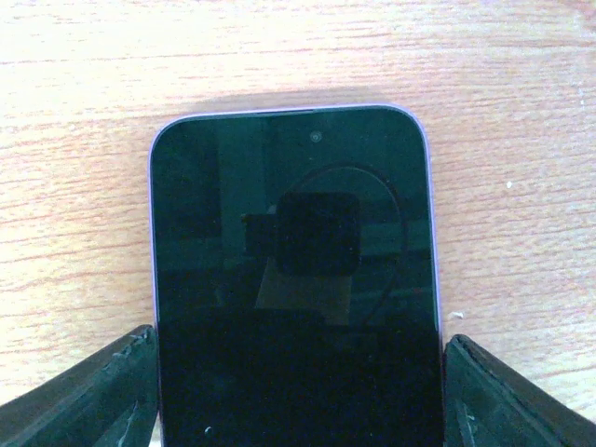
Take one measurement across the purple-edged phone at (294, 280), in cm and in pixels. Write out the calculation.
Actual span ≈ 6.9 cm
Edges: (155, 287), (435, 273)
Apparent span = sqrt((435 - 155)^2 + (287 - 273)^2) = 280 px
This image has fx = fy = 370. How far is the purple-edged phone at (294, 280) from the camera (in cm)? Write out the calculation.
Distance = focal length * actual span / apparent span = 370 * 6.9 / 280 = 9.1 cm
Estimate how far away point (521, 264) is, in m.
0.102
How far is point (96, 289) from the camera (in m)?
0.099
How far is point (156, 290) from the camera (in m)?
0.090
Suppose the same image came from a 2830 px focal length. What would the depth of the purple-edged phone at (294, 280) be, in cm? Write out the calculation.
Distance = focal length * actual span / apparent span = 2830 * 6.9 / 280 = 69.7 cm
